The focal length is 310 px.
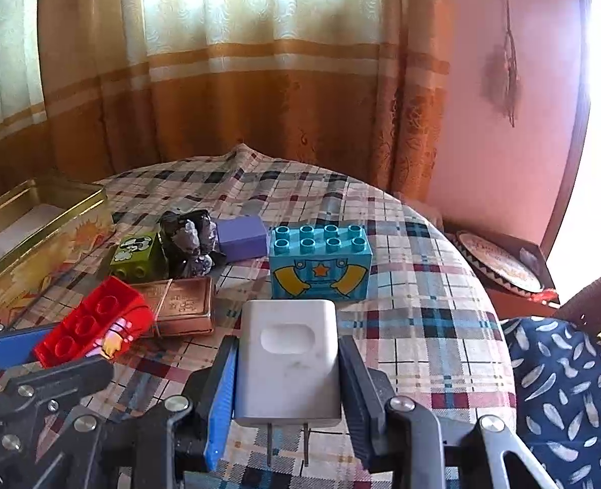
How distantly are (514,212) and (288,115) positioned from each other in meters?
0.665

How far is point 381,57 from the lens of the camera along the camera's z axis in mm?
484

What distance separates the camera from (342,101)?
0.591m

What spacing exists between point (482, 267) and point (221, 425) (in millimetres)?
623

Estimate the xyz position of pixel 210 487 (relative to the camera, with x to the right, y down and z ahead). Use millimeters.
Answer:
(-37, 102, 98)

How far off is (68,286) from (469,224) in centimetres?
87.9

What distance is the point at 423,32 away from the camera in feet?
1.398

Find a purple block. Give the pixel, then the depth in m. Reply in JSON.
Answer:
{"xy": [242, 229], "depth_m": 0.244}

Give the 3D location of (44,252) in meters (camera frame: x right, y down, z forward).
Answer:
(-0.217, 0.003, 0.198)

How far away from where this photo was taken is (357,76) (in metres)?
0.542

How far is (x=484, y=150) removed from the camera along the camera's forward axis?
2.164ft

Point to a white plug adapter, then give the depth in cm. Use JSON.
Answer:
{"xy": [289, 361], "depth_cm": 10.1}

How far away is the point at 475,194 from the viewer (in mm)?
726

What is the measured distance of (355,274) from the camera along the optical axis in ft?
0.625

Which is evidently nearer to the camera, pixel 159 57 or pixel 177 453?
pixel 177 453

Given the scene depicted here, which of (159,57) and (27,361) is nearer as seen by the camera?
(27,361)

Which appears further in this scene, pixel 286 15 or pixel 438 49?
pixel 286 15

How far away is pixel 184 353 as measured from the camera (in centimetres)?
16.5

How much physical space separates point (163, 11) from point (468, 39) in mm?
686

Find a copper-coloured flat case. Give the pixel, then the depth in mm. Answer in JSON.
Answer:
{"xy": [181, 305], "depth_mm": 176}
